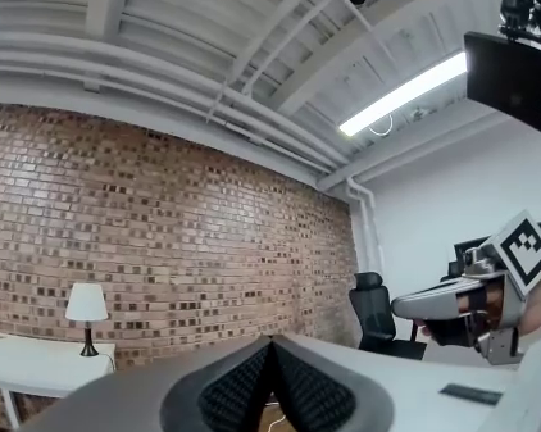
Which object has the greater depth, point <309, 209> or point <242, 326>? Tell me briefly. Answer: Point <309, 209> is more distant.
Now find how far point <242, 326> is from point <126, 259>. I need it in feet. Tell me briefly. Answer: approx 3.2 feet
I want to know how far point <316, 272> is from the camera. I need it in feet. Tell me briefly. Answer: 6.8 feet or so.
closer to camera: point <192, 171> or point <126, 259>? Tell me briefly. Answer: Point <126, 259> is closer to the camera.
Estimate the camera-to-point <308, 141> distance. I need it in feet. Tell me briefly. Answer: Point <308, 141> sits about 6.8 feet away.
